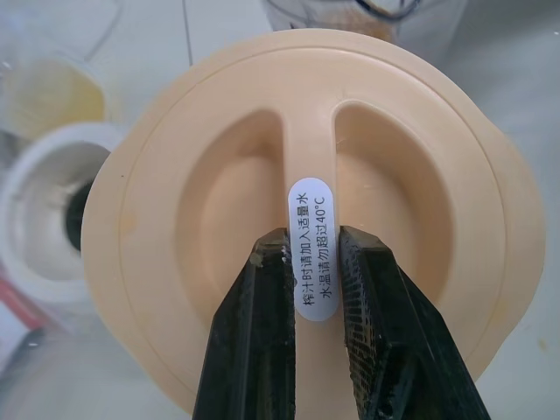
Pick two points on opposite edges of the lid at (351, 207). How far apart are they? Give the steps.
Actual size ≈ 14.0 cm
Edge pixels: (83, 240), (533, 186)
Apparent size = √((533 - 83)² + (240 - 186)²) = 453 px
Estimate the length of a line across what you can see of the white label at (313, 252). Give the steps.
Actual size ≈ 4.1 cm
Edge pixels: (308, 178), (318, 320)
Apparent size = √((318 - 308)² + (320 - 178)²) = 142 px
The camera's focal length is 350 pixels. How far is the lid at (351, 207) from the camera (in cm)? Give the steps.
Distance from the camera = focal length · actual size / apparent size = 350 · 14.0 / 453 = 10.8 cm
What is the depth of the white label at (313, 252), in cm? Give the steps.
Distance from the camera = focal length · actual size / apparent size = 350 · 4.1 / 142 = 10.1 cm
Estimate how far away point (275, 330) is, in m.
0.062
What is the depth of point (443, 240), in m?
0.105
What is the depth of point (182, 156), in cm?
11.0
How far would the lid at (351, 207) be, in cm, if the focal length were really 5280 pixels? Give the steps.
Distance from the camera = focal length · actual size / apparent size = 5280 · 14.0 / 453 = 163.2 cm
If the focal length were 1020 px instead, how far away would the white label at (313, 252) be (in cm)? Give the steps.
Distance from the camera = focal length · actual size / apparent size = 1020 · 4.1 / 142 = 29.5 cm
